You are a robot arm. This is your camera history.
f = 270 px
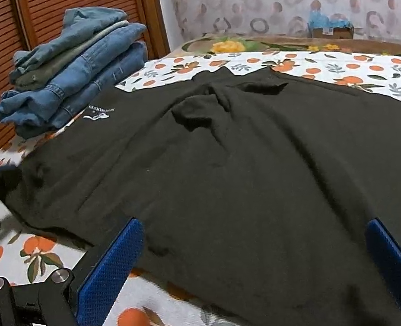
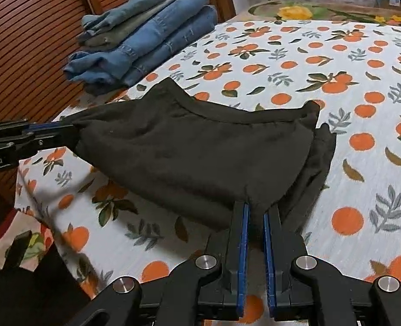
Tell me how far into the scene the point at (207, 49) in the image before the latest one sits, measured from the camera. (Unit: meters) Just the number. 1.29
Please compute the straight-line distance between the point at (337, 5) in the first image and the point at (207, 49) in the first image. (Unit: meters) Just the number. 1.10
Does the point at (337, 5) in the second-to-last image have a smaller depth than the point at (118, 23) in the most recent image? no
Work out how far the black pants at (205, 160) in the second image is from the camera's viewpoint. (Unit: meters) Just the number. 0.17
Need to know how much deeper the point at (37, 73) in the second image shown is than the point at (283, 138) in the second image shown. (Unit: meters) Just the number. 0.61
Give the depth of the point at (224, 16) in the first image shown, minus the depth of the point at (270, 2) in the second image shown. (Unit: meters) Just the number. 0.67
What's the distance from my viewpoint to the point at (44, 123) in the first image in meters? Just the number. 0.34
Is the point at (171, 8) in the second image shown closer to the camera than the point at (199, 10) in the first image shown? yes
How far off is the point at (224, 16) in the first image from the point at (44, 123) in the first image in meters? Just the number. 2.04
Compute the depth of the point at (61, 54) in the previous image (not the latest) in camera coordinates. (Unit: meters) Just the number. 0.33
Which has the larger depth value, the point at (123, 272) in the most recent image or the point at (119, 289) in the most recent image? point at (123, 272) in the most recent image
